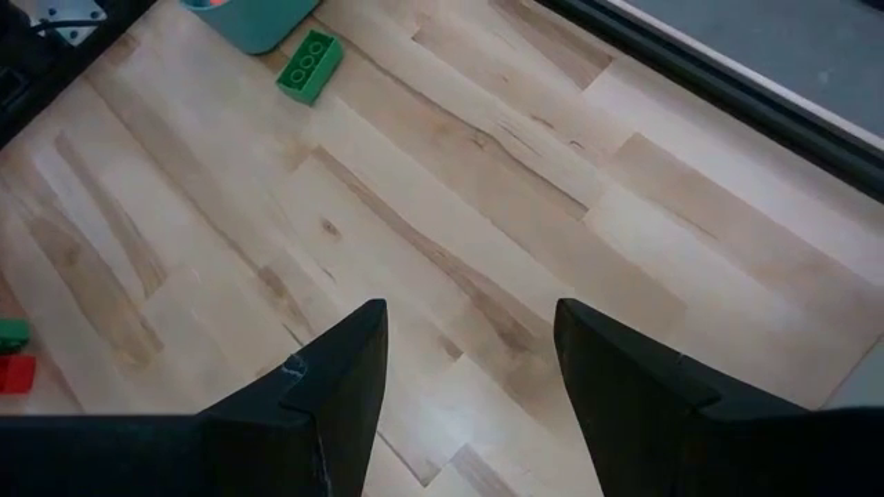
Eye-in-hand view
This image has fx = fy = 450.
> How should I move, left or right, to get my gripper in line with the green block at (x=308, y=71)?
left
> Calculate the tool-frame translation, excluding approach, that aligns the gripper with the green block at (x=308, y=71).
left 13.1 cm, up 6.1 cm
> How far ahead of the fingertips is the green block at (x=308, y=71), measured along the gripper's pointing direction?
34.4 cm
